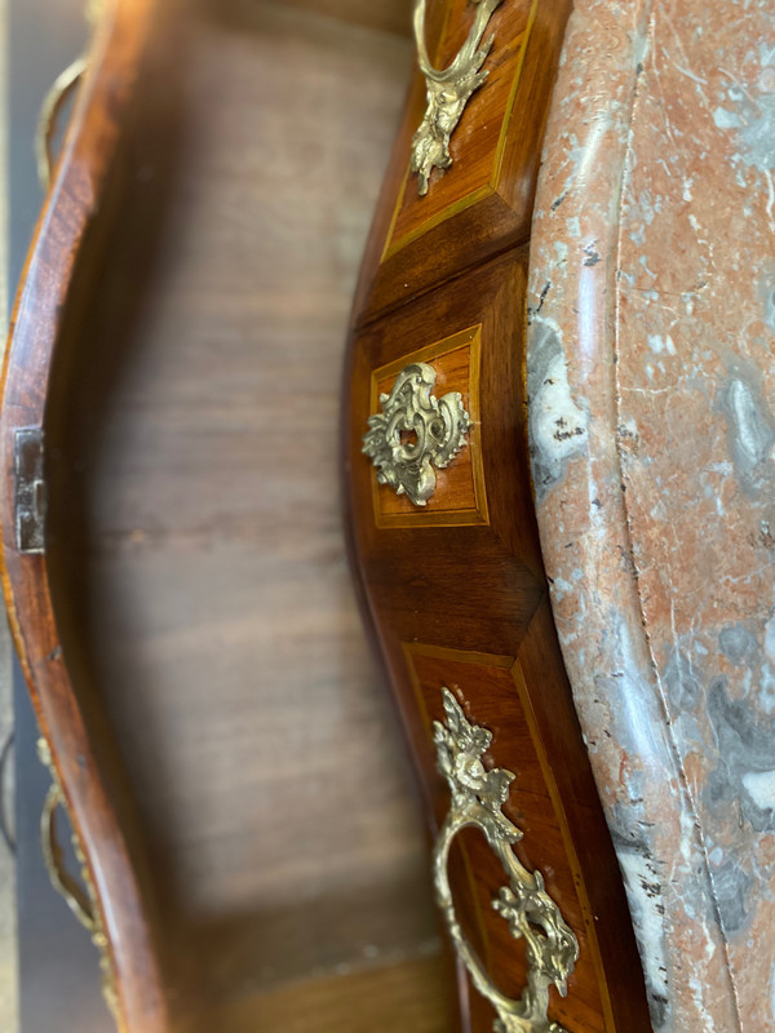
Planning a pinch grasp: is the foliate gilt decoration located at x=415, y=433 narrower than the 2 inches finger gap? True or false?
False
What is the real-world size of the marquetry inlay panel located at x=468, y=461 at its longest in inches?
Lengthwise, the marquetry inlay panel located at x=468, y=461 comes in at around 3.5 inches.
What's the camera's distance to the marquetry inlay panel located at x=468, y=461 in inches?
The z-distance from the camera to the marquetry inlay panel located at x=468, y=461 is 17.4 inches.
